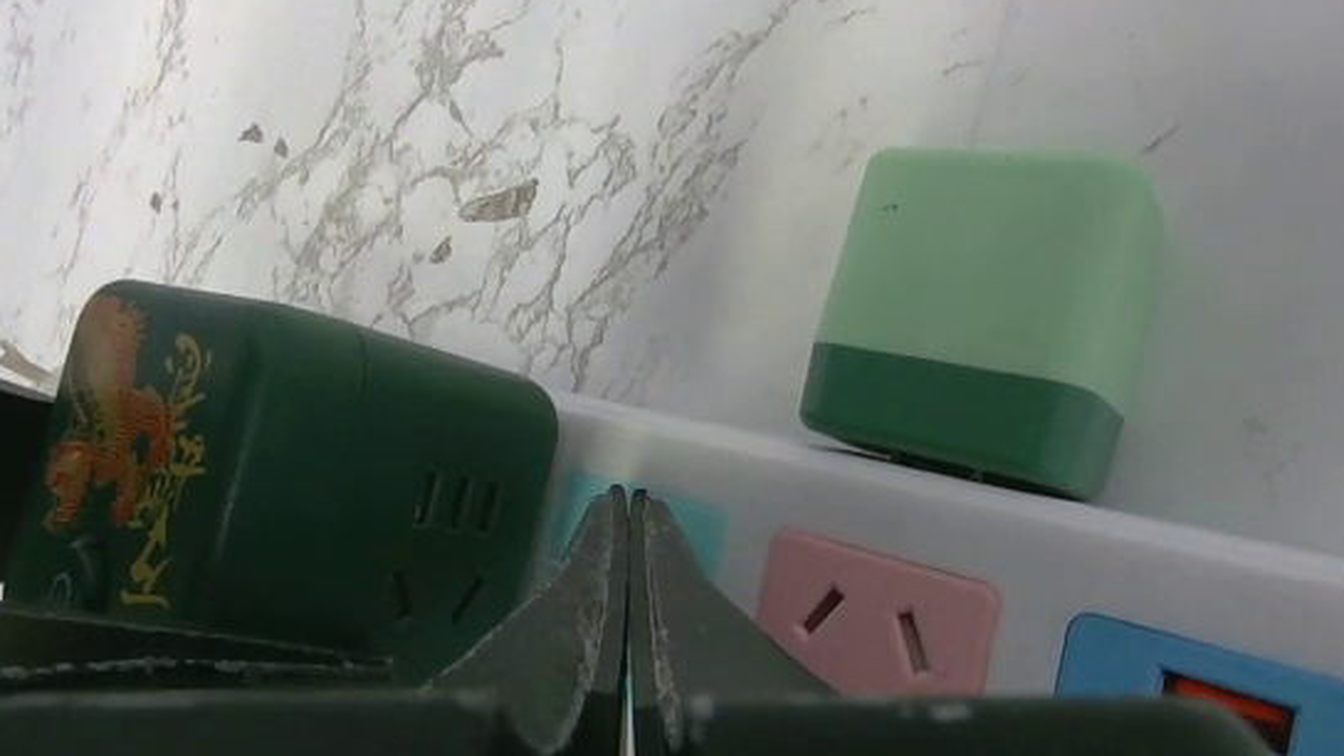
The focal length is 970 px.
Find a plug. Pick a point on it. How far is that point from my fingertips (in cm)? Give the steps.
Where the fingertips would meet: pixel (633, 520), depth ~ 14.9 cm
Plug: pixel (280, 470), depth ~ 11.9 cm
Ahead = object depth - fingertip depth = 11.9 - 14.9 = -3.0 cm
Right of the fingertips ~ -4.3 cm
Down from the fingertips ~ -1.0 cm
Total distance = sqrt(ahead**2 + right**2 + down**2) = sqrt((-3.0)**2 + (-4.3)**2 + (-1.0)**2) = 5.3 cm
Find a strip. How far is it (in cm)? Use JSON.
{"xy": [1342, 606], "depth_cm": 10.0}
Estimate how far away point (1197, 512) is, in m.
0.134
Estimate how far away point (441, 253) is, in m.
0.244
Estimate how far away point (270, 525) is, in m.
0.119
